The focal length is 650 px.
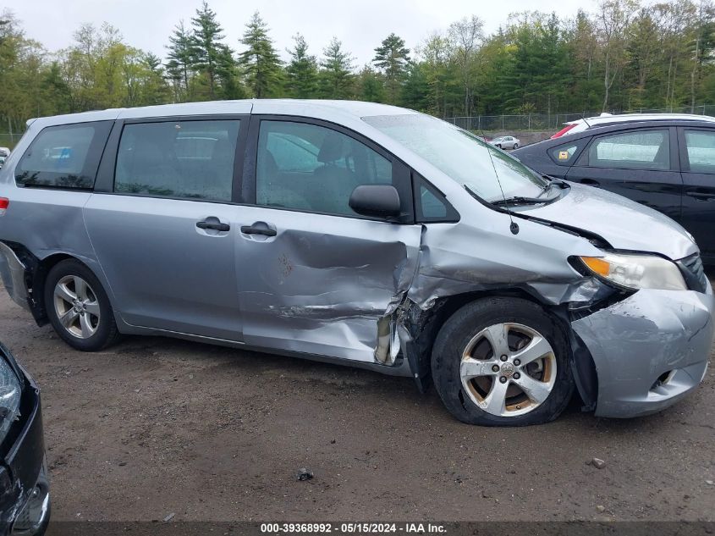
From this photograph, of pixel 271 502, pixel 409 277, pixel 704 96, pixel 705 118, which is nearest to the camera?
pixel 271 502

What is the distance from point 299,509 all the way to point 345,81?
61451 mm

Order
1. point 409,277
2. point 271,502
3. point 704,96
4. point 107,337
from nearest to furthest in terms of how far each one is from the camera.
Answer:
1. point 271,502
2. point 409,277
3. point 107,337
4. point 704,96

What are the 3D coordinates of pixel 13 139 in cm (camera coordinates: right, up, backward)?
(-2525, 943, -4762)

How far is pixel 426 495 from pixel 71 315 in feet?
10.6

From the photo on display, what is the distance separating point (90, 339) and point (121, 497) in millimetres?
2084

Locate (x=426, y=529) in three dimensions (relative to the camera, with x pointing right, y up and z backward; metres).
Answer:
(0.29, -1.09, -2.70)

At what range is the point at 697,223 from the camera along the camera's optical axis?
587 cm

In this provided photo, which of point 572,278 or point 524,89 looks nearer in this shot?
point 572,278

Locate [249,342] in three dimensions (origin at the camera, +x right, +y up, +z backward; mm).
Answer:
(-692, -476, -4152)

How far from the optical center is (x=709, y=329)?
326 cm

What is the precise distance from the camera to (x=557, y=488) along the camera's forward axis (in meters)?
2.93

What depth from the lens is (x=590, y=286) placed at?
125 inches

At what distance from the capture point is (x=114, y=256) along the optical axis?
14.7 ft

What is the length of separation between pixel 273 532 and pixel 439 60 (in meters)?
70.4

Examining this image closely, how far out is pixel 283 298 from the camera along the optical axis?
391cm

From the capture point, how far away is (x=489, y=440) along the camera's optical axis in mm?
3350

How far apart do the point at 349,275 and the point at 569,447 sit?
1.48m

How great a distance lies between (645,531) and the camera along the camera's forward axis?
8.58ft

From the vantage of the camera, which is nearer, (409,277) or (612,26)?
(409,277)

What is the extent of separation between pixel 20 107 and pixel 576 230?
64400 mm

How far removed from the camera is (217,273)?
13.4 feet

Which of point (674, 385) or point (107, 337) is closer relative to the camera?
point (674, 385)
